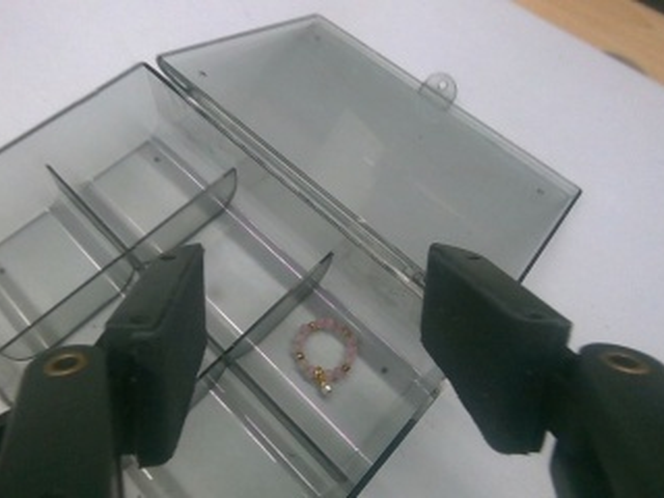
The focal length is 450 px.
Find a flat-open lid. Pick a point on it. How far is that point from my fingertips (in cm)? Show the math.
Where the fingertips would meet: at (302, 275), depth ≈ 11.2 cm
Flat-open lid: at (418, 181), depth ≈ 23.0 cm
Ahead = object depth - fingertip depth = 23.0 - 11.2 = 11.8 cm
Right of the fingertips ≈ 6.8 cm
Down from the fingertips ≈ -4.1 cm
Distance = sqrt(ahead^2 + right^2 + down^2) = sqrt(11.8^2 + 6.8^2 + (-4.1)^2) = 14.2 cm
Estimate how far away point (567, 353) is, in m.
0.068
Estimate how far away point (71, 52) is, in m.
0.268
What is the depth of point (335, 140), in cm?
24.0
